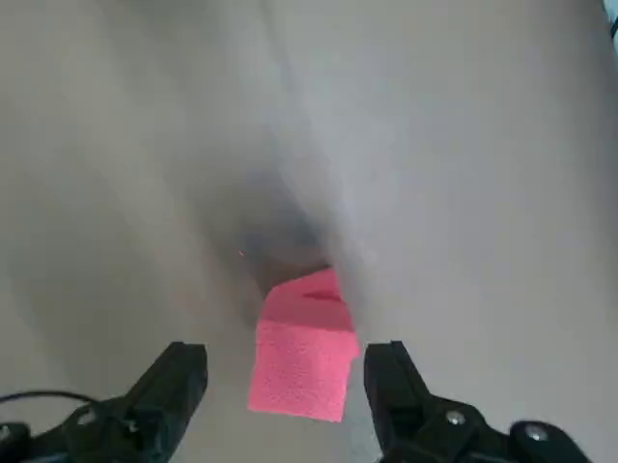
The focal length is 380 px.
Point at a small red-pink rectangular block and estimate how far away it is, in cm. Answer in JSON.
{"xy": [304, 351], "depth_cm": 22.9}
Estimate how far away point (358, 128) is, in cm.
32.8
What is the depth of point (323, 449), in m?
0.369
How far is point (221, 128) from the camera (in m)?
0.329
